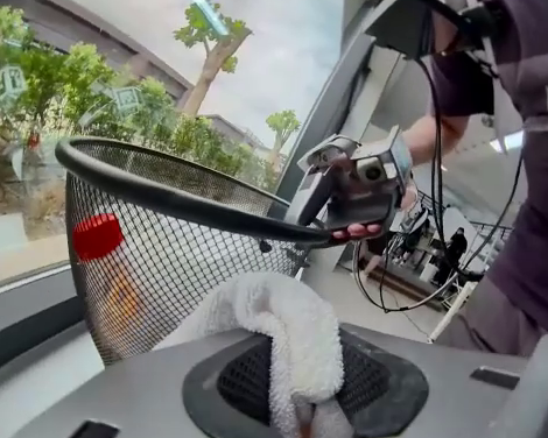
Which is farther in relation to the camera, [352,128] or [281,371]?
[352,128]

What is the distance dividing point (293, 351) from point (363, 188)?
194mm

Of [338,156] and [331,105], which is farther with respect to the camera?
[331,105]

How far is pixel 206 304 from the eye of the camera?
4.21 inches

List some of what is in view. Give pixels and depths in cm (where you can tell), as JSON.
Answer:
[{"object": "bin", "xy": [156, 258]}, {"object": "cloth", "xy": [285, 327], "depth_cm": 8.8}]

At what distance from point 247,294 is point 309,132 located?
1.036 metres

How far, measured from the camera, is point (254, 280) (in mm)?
106

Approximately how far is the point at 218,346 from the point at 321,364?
2.19 inches

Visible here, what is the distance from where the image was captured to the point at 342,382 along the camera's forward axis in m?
0.069

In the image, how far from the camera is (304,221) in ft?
0.620

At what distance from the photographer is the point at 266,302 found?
3.86 inches

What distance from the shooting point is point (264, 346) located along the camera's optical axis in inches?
3.19

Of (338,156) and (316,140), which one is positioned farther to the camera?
(316,140)

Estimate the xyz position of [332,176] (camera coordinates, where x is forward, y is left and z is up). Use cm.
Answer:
(20.8, -7.1, 5.4)

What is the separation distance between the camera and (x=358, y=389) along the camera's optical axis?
58 mm

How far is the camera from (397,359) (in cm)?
5.1

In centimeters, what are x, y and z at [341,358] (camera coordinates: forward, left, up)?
(7.6, -3.6, -7.8)

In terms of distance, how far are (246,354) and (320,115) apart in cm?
112.2
